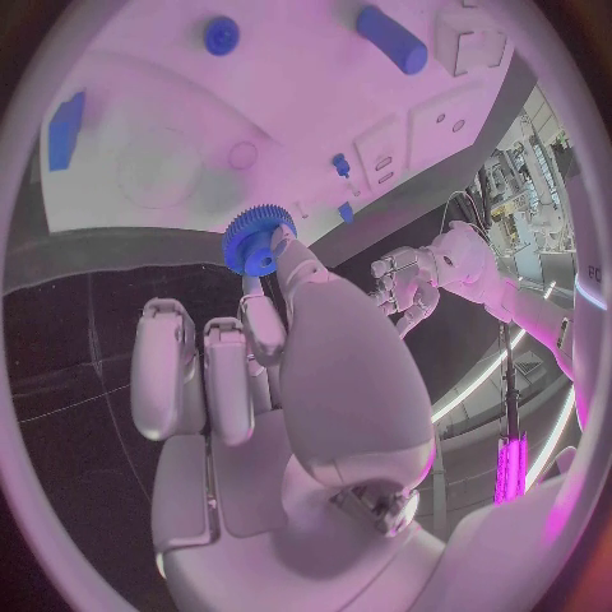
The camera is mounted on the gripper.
the spot at x=200, y=211 vs the spot at x=204, y=145 farther:
The spot at x=200, y=211.
the spot at x=431, y=254 range from camera:
23.9 cm.
line length the spot at x=441, y=386 to the spot at x=204, y=223:
154.7 cm.
